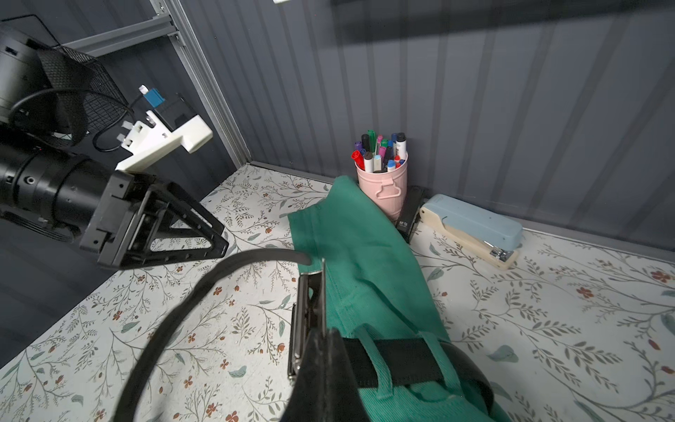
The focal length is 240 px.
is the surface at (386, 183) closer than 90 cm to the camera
Yes.

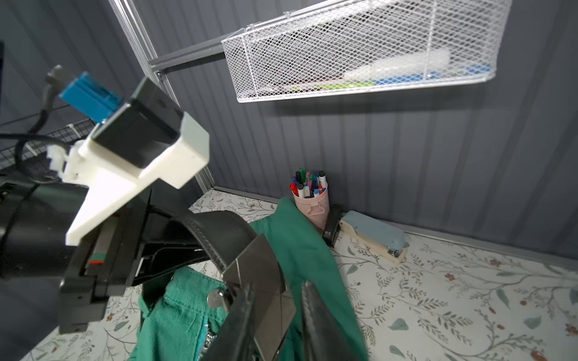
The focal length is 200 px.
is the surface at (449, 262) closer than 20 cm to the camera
No.

